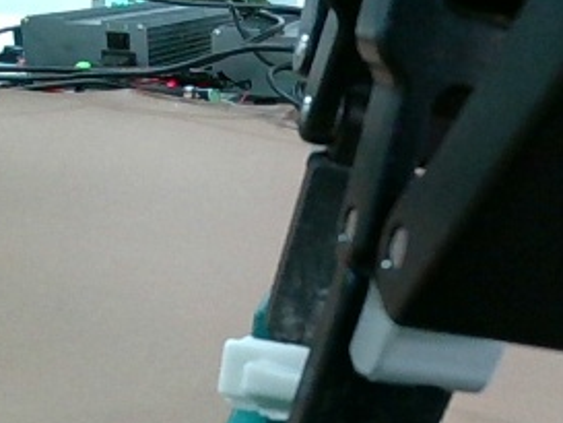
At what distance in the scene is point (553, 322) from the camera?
0.088 m

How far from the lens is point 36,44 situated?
753mm

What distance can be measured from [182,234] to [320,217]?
8.62 inches

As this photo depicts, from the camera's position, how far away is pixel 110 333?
274mm

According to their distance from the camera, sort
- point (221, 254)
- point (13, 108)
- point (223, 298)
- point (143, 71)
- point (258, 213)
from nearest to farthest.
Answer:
point (223, 298), point (221, 254), point (258, 213), point (13, 108), point (143, 71)

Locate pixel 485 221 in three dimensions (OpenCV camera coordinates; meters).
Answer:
(0.021, 0.001, 0.080)

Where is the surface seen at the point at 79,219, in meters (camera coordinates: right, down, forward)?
(-0.093, 0.005, 0.388)

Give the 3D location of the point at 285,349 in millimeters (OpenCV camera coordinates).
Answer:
(1, 25, 142)

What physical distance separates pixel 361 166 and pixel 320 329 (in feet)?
0.081

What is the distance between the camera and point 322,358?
115 mm

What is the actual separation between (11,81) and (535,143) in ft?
2.235

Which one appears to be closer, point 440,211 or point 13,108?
point 440,211

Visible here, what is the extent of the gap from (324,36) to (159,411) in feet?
0.418

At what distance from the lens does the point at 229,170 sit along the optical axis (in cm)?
46.9

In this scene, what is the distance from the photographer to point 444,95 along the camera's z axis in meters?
0.105

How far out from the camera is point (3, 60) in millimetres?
825

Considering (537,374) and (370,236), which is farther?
(537,374)

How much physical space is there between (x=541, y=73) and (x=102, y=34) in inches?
27.37

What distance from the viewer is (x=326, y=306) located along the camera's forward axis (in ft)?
0.382

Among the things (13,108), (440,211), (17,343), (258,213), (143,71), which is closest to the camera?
(440,211)

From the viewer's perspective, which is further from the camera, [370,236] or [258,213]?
[258,213]

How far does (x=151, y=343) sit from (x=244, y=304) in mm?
42

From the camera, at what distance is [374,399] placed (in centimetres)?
11.6
